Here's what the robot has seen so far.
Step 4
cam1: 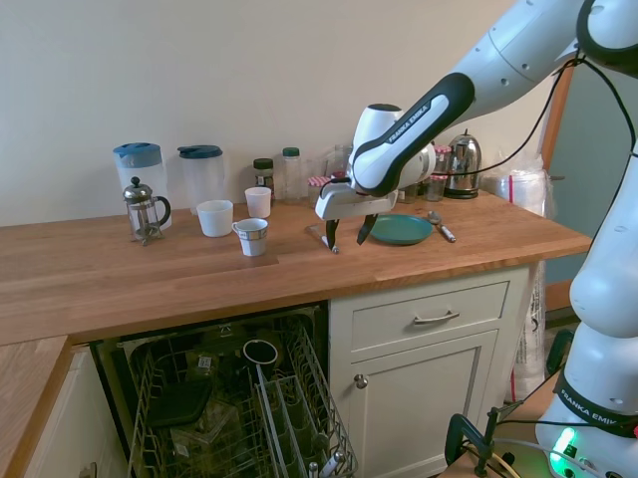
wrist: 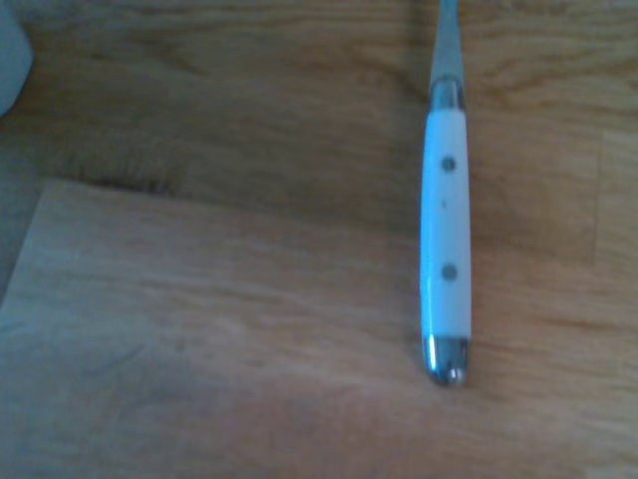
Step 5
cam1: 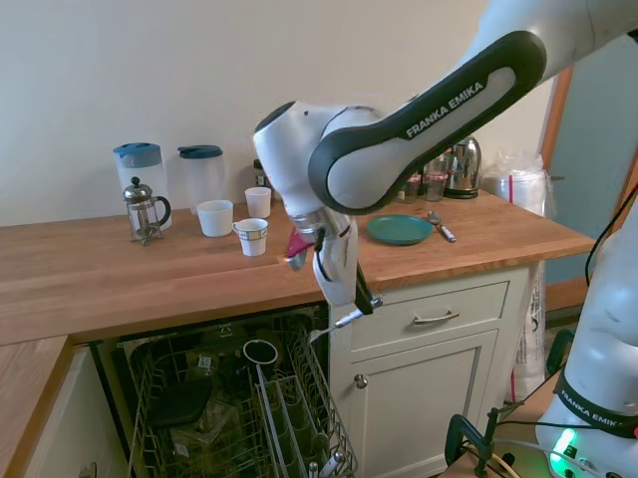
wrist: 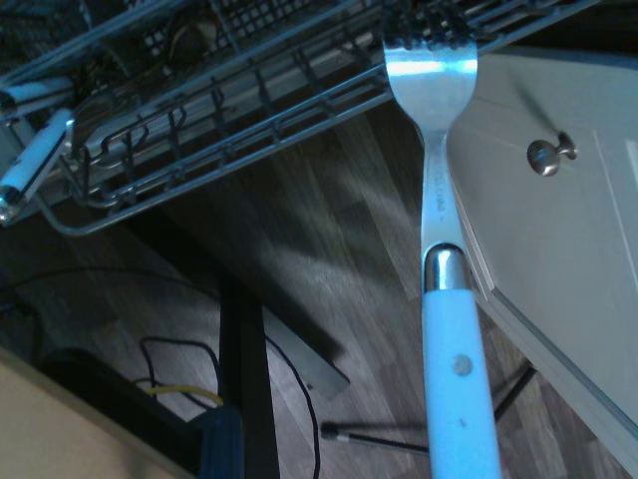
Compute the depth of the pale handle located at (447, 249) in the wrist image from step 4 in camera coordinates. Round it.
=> Measured from the camera, the pale handle located at (447, 249) in the wrist image from step 4 is 18 cm away.
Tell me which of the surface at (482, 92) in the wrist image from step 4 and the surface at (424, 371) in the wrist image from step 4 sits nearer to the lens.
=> In the depth comparison of the surface at (482, 92) in the wrist image from step 4 and the surface at (424, 371) in the wrist image from step 4, the closer one is the surface at (424, 371) in the wrist image from step 4.
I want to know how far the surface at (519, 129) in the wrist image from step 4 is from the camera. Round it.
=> Measured from the camera, the surface at (519, 129) in the wrist image from step 4 is 20 cm away.
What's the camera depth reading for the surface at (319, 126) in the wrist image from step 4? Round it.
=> The surface at (319, 126) in the wrist image from step 4 appears at a camera distance of 21 cm.
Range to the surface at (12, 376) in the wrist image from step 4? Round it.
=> The distance between the lens and the surface at (12, 376) in the wrist image from step 4 is 18 cm.
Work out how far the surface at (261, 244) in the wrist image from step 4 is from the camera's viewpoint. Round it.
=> As far as I can tell, the surface at (261, 244) in the wrist image from step 4 is 20 cm from the camera.
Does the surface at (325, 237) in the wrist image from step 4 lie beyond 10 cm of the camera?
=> Yes.
